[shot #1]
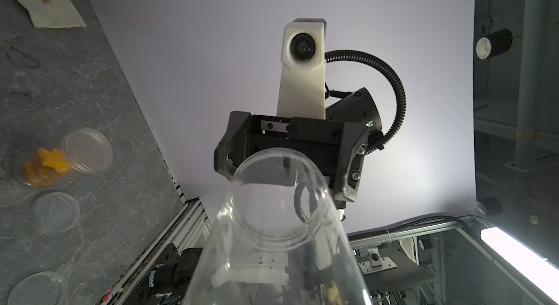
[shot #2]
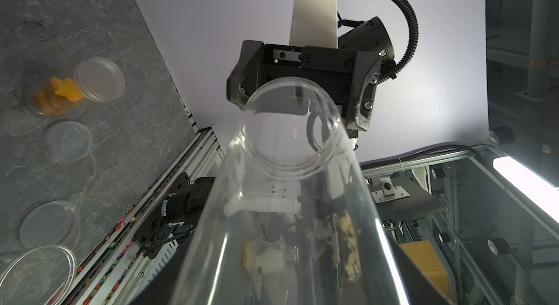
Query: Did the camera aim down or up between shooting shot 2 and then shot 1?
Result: Up.
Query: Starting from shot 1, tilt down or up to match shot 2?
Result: Down.
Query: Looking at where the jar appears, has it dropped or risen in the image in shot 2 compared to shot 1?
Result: Risen.
